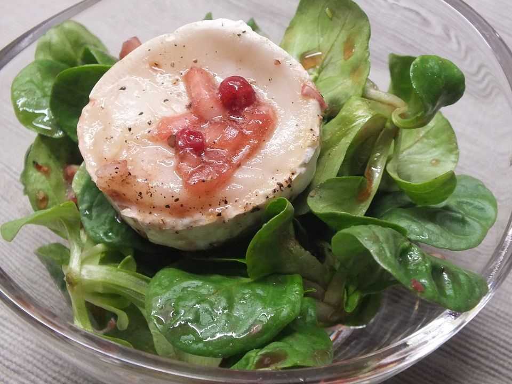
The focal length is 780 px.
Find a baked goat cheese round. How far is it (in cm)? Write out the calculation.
Pixel: (201, 132)
Opposite edges: (94, 181), (310, 83)
Size in the image = √((310 - 94)² + (181 - 83)²) = 237 px
Actual size ≈ 5.6 cm
Depth = focal length × actual size / size in the image = 780 × 5.6 / 237 = 18.4 cm
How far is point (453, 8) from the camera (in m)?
0.218
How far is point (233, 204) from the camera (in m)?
0.179
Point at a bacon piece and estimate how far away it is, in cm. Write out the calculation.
Pixel: (203, 94)
Opposite edges: (191, 67), (214, 118)
Size in the image = √((214 - 191)² + (118 - 67)²) = 56 px
Actual size ≈ 1.3 cm
Depth = focal length × actual size / size in the image = 780 × 1.3 / 56 = 18.1 cm
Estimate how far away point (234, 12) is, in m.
0.243
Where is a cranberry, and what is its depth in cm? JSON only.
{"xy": [236, 93], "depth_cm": 18.4}
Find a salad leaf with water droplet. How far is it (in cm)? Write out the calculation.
Pixel: (221, 310)
Opposite edges: (148, 311), (300, 307)
Size in the image = √((300 - 148)² + (311 - 307)²) = 152 px
Actual size ≈ 3.3 cm
Depth = focal length × actual size / size in the image = 780 × 3.3 / 152 = 16.9 cm
